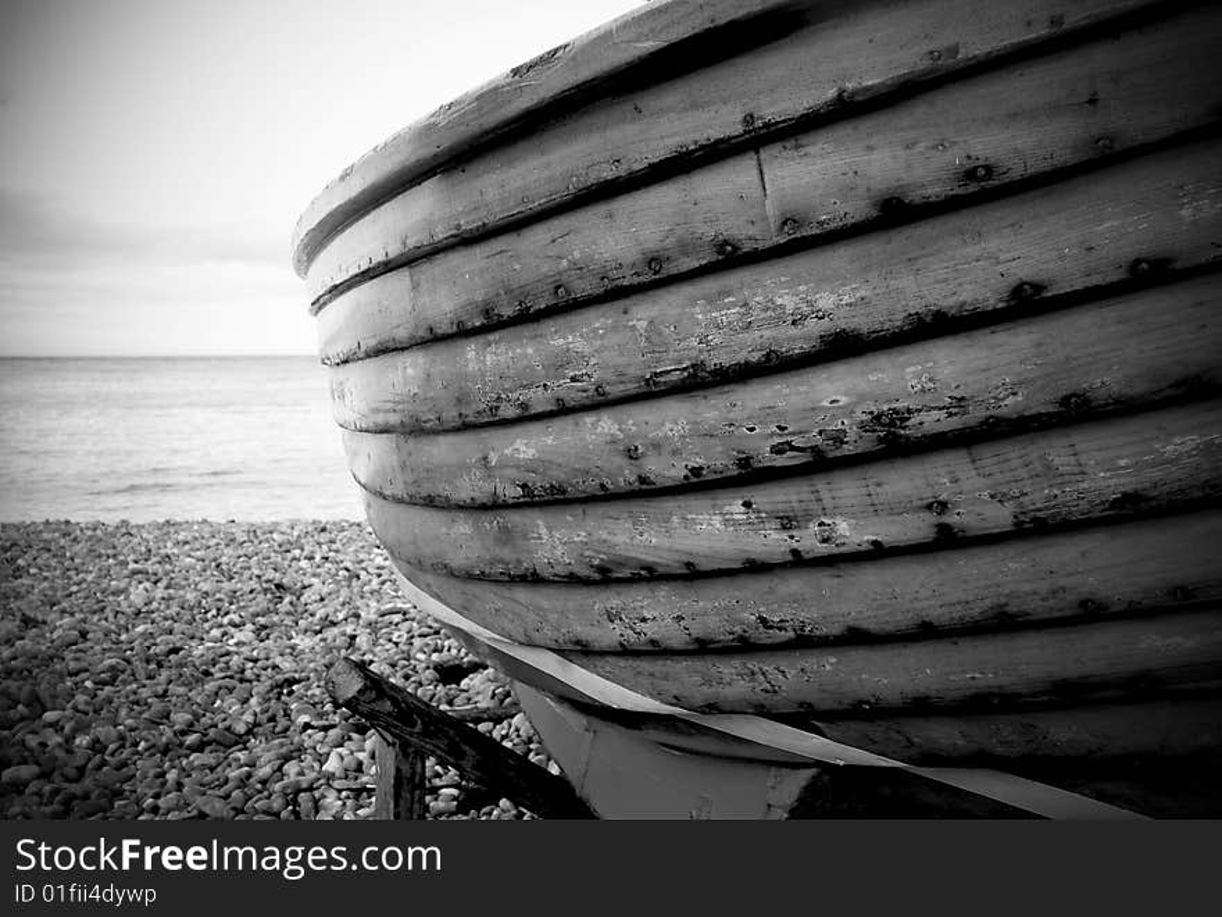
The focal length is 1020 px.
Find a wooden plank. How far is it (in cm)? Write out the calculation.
Position in the image: (449, 742)
Opposite edges: (327, 673), (588, 817)
Apparent size = sqrt((588 - 327)^2 + (817 - 673)^2) = 298 px
Physical size: about 55.0 cm
Depth = focal length * physical size / apparent size = 1020 * 55.0 / 298 = 188.3 cm
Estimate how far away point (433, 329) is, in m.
1.59
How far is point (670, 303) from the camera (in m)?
1.35
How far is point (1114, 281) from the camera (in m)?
1.17
